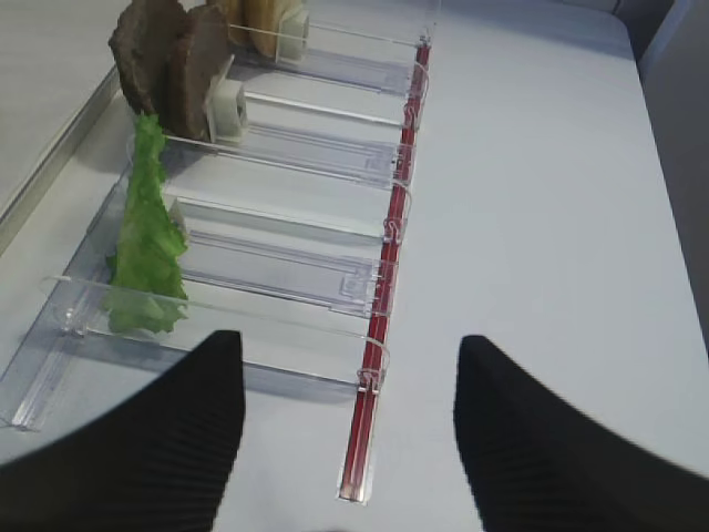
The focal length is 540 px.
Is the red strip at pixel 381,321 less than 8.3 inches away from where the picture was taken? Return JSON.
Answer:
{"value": false}
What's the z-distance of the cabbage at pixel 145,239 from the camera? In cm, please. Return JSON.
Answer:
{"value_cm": 26.2}
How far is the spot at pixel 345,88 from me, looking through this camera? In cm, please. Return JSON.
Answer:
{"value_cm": 45.2}
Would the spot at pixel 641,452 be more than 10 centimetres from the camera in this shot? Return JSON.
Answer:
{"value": false}
